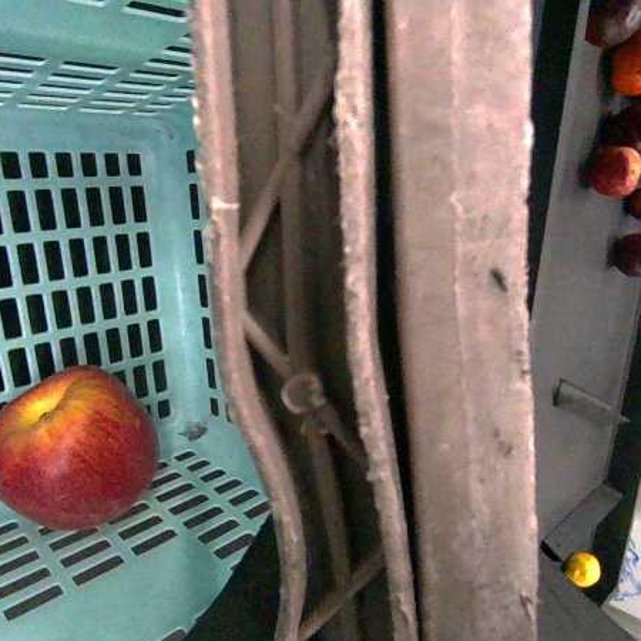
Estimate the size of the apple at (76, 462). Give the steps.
Real size ≈ 7.6 cm
Edges: (28, 390), (113, 518)
Size in the image = √((113 - 28)² + (518 - 390)²) = 154 px
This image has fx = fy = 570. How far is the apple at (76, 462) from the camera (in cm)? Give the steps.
Depth = focal length · real size / size in the image = 570 · 7.6 / 154 = 28.1 cm
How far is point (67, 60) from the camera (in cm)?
21.0
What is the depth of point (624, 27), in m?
0.73
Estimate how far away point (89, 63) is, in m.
0.22
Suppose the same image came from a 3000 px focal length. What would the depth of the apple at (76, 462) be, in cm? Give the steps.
Depth = focal length · real size / size in the image = 3000 · 7.6 / 154 = 148.1 cm
